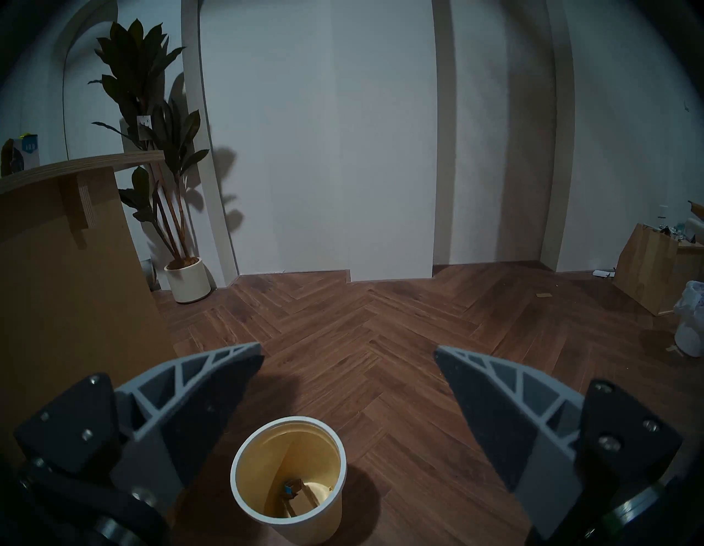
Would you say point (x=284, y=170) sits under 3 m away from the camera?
yes
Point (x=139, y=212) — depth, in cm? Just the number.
117.0
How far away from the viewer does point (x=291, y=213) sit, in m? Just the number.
1.668
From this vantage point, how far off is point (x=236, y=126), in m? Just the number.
1.478
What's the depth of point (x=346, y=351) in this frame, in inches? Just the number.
40.7
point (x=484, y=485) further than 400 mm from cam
yes
